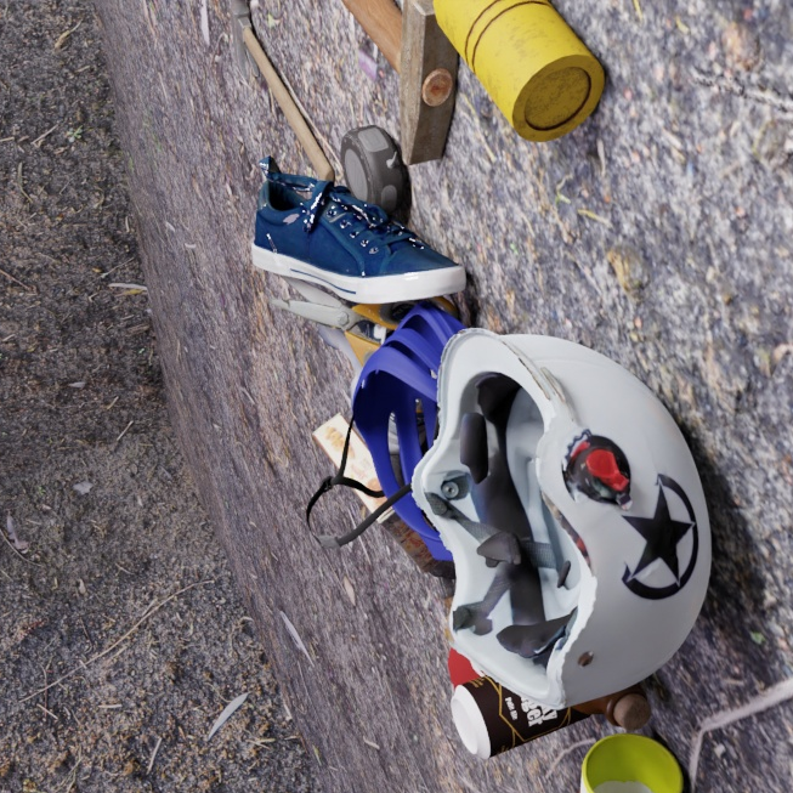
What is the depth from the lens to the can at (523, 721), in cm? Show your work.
Edges: (470, 753), (578, 710)
Real span across the view ≈ 10.9 cm
Apparent span = √((578 - 470)² + (753 - 710)²) = 116 px
Focal length ≈ 1110 px
Distance from the camera = focal length × real span / apparent span = 1110 × 10.9 / 116 = 104.3 cm
